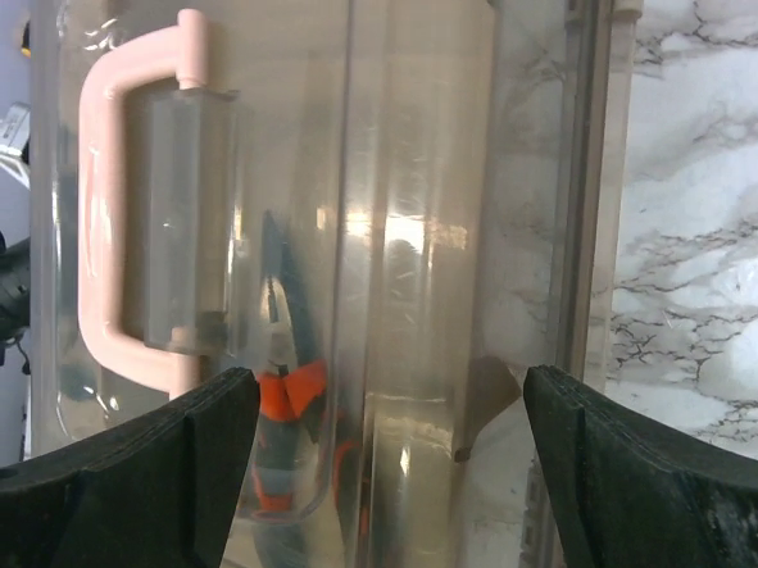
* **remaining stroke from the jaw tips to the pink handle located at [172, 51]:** 8.1 cm.
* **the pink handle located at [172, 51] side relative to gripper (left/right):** Left.
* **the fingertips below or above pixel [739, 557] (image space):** Above.
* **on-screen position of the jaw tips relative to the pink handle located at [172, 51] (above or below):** Below.
